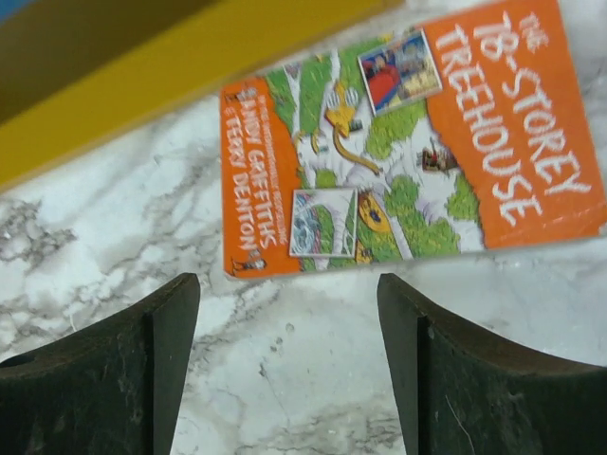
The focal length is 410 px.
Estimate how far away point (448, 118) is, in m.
0.212
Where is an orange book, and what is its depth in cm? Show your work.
Position in the image: (409, 147)
Opposite edges: (222, 160), (583, 114)
Apparent size = √((583 - 222)² + (160 - 114)²) = 364 px
Actual size ≈ 19.6 cm
Distance = focal length × actual size / apparent size = 410 × 19.6 / 364 = 22.1 cm
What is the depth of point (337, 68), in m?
0.241
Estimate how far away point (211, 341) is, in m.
0.292
